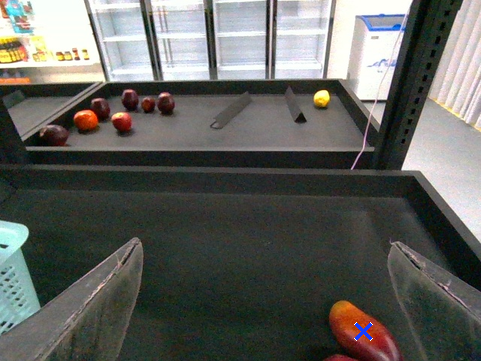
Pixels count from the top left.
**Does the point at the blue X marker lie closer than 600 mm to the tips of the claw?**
yes

